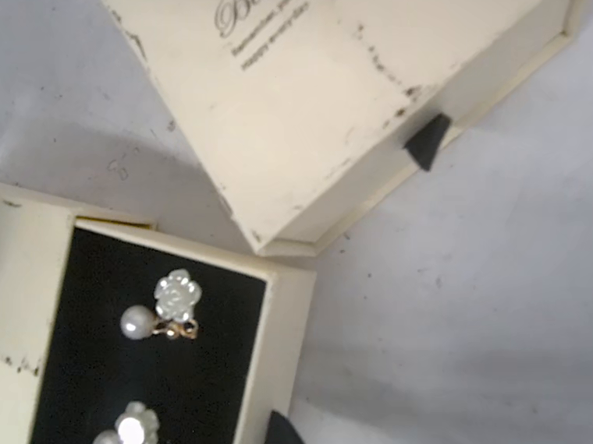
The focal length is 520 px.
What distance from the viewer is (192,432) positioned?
0.13 metres

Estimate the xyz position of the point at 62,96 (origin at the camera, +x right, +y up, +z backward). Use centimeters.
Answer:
(-8.1, 4.0, -17.7)

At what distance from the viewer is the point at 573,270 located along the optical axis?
0.389ft

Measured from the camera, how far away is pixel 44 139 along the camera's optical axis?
0.18 meters

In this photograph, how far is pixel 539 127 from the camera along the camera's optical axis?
4.86 inches

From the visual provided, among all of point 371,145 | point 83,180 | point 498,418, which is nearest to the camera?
point 371,145

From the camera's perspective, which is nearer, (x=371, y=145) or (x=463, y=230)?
(x=371, y=145)

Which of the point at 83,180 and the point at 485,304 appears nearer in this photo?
the point at 485,304

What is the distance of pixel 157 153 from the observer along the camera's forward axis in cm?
16.1

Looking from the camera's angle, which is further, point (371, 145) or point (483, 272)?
point (483, 272)

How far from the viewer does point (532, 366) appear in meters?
0.12

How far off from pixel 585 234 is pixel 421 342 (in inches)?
1.68

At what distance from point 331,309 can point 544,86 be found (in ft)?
0.23

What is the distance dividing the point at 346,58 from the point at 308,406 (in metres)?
0.08

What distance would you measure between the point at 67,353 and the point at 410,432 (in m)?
0.09

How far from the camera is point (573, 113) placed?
0.12 meters

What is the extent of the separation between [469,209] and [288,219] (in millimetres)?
49

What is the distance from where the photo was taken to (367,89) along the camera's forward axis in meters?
0.10

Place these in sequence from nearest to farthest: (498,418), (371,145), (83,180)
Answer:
1. (371,145)
2. (498,418)
3. (83,180)

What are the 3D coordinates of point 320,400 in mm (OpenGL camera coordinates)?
(6, -43, -135)

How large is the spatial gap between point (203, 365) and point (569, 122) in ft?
0.33

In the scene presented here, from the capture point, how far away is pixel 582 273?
118 millimetres

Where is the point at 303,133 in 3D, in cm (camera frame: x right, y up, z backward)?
(0.1, 1.6, -10.4)
